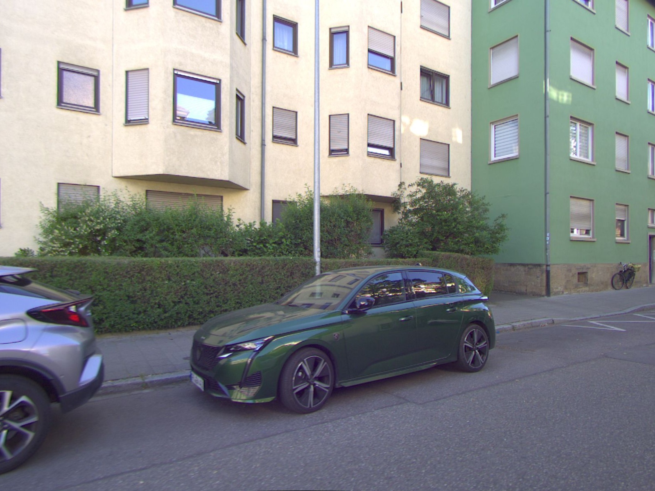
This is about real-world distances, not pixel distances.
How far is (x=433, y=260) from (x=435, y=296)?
624 centimetres

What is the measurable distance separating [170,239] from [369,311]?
5840mm

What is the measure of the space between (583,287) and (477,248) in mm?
7498

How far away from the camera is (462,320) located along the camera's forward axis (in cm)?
557

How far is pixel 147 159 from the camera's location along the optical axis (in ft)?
30.8

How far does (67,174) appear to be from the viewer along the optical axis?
9.09 m

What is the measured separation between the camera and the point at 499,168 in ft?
53.2

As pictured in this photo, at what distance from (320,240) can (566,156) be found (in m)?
11.2

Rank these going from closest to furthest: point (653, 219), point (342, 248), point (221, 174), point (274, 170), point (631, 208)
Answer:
point (221, 174) < point (342, 248) < point (274, 170) < point (631, 208) < point (653, 219)

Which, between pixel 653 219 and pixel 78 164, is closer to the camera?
pixel 78 164

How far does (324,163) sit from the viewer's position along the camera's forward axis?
1294 centimetres

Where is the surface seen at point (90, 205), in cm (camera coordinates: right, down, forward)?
(-498, -81, 822)

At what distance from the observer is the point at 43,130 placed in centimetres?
884

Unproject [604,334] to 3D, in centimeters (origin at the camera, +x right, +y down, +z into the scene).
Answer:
(542, 169, 820)

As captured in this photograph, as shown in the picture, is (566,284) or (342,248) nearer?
(342,248)

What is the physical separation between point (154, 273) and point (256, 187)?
5152 mm

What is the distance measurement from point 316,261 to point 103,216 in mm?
4568

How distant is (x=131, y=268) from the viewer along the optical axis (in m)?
7.00

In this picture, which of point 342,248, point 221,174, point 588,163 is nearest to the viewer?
point 221,174

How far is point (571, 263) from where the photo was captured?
1604 cm

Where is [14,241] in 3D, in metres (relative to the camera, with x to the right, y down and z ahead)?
(-6.90, -0.09, 8.51)

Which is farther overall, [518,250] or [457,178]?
[457,178]

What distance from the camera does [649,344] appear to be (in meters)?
7.40
